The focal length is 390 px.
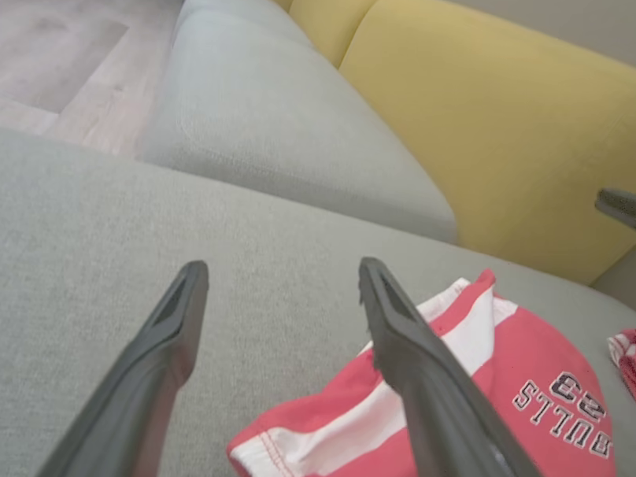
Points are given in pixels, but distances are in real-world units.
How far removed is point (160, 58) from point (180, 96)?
132.3 cm

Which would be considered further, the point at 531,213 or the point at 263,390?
the point at 531,213

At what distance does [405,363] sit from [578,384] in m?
0.28

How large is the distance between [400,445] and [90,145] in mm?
1070

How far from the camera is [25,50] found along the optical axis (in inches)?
47.66

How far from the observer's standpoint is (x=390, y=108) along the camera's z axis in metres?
1.13

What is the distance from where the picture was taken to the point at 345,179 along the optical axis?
2.048ft

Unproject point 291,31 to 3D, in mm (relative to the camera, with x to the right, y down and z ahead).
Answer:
(-113, -878, 1624)

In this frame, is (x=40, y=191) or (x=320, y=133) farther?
(x=320, y=133)

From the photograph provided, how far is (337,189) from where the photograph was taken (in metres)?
0.61

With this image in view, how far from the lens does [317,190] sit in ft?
1.95

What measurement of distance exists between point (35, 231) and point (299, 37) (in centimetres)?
156.5

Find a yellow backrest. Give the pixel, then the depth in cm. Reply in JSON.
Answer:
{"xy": [509, 118], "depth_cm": 76.3}

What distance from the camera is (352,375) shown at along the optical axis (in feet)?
0.76

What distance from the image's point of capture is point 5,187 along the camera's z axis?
0.846 feet

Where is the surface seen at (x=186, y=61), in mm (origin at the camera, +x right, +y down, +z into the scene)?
(-284, -386, 810)

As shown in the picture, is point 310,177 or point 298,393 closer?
point 298,393

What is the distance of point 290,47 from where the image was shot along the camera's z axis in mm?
1226
